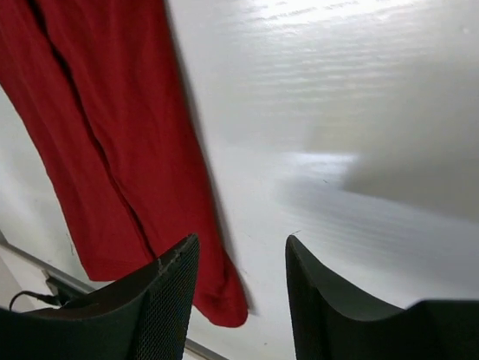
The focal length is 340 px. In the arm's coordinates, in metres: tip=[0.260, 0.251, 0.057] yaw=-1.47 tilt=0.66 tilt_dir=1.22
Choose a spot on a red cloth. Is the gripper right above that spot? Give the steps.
Red cloth: pixel (84, 65)
Spot straight below the gripper: (291, 196)
Error right in the picture ≈ -0.134 m
Error up in the picture ≈ 0.052 m
Picture right, in the arm's axes = (cos(yaw), sin(yaw)) = (cos(-1.47), sin(-1.47)) = (0.101, -0.995)
Picture up, in the arm's axes = (-sin(yaw), cos(yaw)) = (0.995, 0.101)
Move = error right × picture right + error up × picture up = -0.134 × (0.101, -0.995) + 0.052 × (0.995, 0.101) = (0.038, 0.139) m
Goal = tip + move = (0.260, 0.251) + (0.038, 0.139) = (0.298, 0.390) m
Length of the move = √(0.038² + 0.139²) = 0.144 m
Lined up (within 0.02 m)? 0.144 ≥ 0.02, so no
